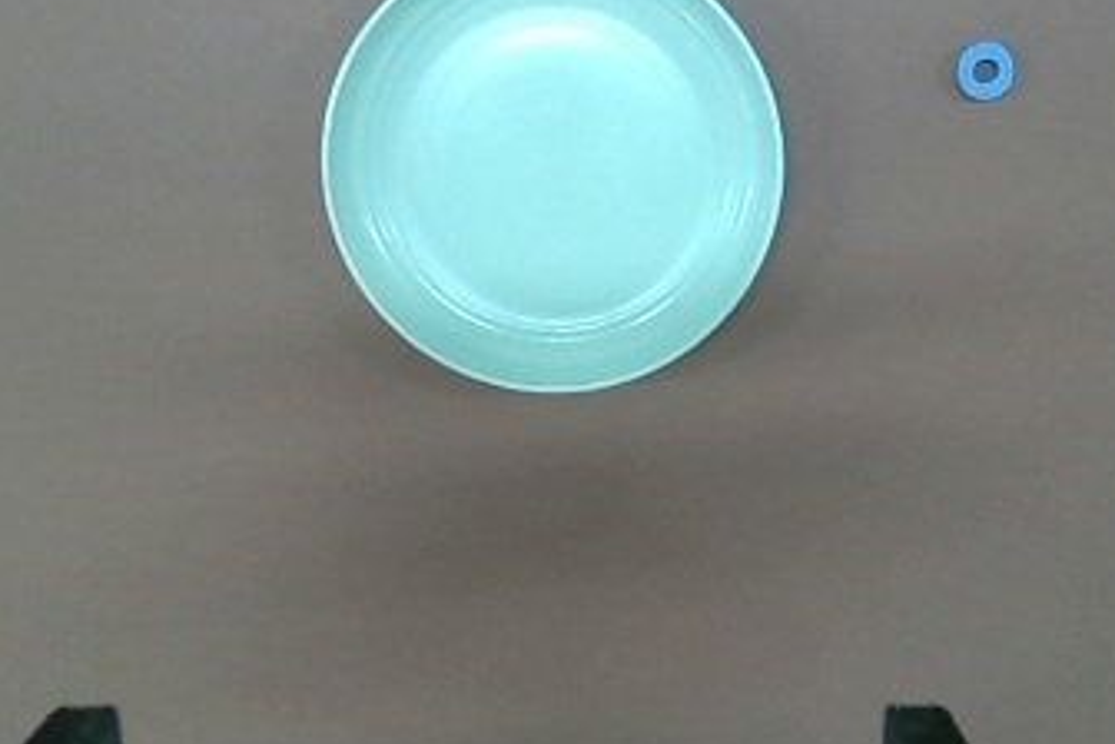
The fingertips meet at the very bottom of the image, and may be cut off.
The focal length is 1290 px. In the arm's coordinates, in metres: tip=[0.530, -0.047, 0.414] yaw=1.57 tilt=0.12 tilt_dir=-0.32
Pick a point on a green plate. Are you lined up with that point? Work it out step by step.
Green plate: at (552, 167)
Where the gripper would land: (601, 194)
Offset right in the picture ~ -0.021 m
Offset up in the picture ~ 0.012 m
Picture right, in the arm's axes = (cos(yaw), sin(yaw)) = (cos(1.57), sin(1.57)) = (0.001, 1.000)
Picture up, in the arm's axes = (-sin(yaw), cos(yaw)) = (-1.000, 0.001)
Move = offset right * picture right + offset up * picture up = -0.021 * (0.001, 1.000) + 0.012 * (-1.000, 0.001) = (-0.012, -0.021) m
New position = tip + move = (0.530, -0.047) + (-0.012, -0.021) = (0.518, -0.068) m
Length of the move = sqrt((-0.012)**2 + (-0.021)**2) = 0.024 m
Lined up (within 0.02 m)? 0.024 >= 0.02, so no
